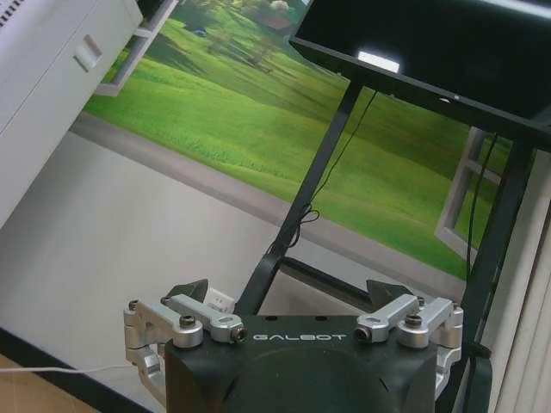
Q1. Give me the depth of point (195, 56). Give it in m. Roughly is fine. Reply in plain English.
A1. Seen from the camera, point (195, 56) lies at a depth of 1.21 m.

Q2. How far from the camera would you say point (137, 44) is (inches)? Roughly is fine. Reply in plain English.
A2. From the lens, point (137, 44) is about 48 in away.

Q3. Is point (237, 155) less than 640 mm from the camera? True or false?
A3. false

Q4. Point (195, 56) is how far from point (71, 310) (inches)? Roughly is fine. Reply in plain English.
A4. Taking depth into account, point (71, 310) and point (195, 56) are 37 in apart.

